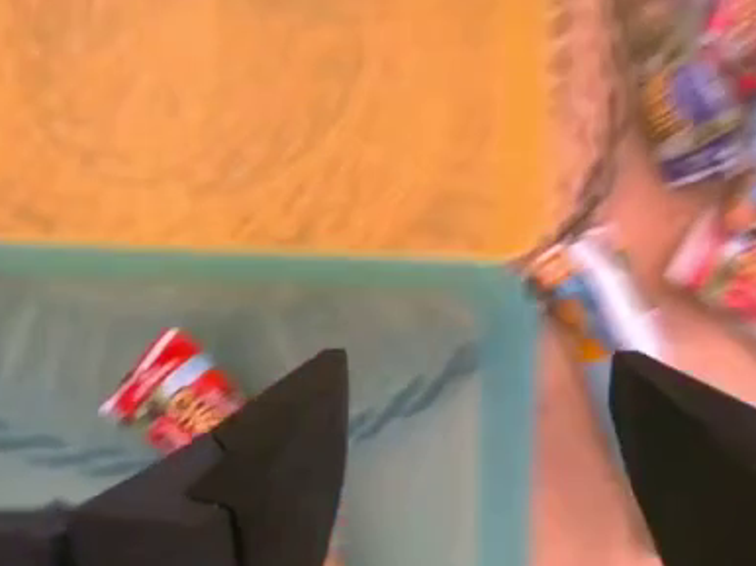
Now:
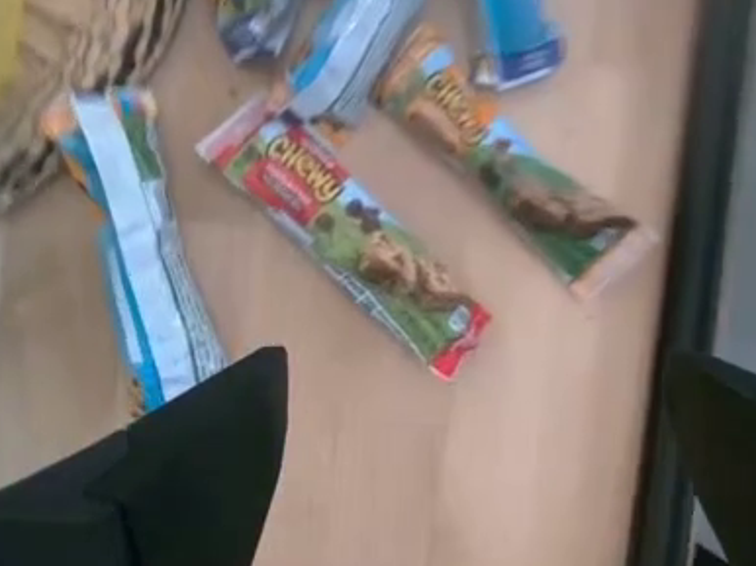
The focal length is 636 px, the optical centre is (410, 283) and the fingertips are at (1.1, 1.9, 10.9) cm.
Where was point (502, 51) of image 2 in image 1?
out of view
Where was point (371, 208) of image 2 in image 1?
out of view
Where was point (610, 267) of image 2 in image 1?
out of view
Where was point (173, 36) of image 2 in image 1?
[615, 171]
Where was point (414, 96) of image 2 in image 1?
out of view
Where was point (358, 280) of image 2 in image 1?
out of view
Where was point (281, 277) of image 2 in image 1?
[753, 388]
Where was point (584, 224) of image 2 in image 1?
out of view
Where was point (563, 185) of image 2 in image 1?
out of view
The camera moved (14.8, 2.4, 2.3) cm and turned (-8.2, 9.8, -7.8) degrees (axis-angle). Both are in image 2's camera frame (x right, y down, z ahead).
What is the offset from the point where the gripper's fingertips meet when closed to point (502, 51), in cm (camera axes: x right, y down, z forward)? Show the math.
In image 1: out of view, so can't triangulate
Depth ≈ 27.2 cm
Right of the camera = (x - centre x) · depth / focal length = (502 - 410) · 27.2 / 636 = 3.9 cm
Down from the camera = (y - centre y) · depth / focal length = (51 - 283) · 27.2 / 636 = -9.9 cm
Offset = (right, down, depth) - fingertips = (3.9, -9.9, 27.2) - (1.1, 1.9, 10.9) = (2.8, -11.8, 16.3) cm
Between the fingers? no
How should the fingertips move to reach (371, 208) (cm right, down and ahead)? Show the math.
In image 1: out of view, so can't triangulate
Depth ≈ 26.3 cm
Right of the camera = (x - centre x) · depth / focal length = (371 - 410) · 26.3 / 636 = -1.6 cm
Down from the camera = (y - centre y) · depth / focal length = (208 - 283) · 26.3 / 636 = -3.1 cm
Offset = (right, down, depth) - fingertips = (-1.6, -3.1, 26.3) - (1.1, 1.9, 10.9) = (-2.7, -5.0, 15.4) cm
Between the fingers? no
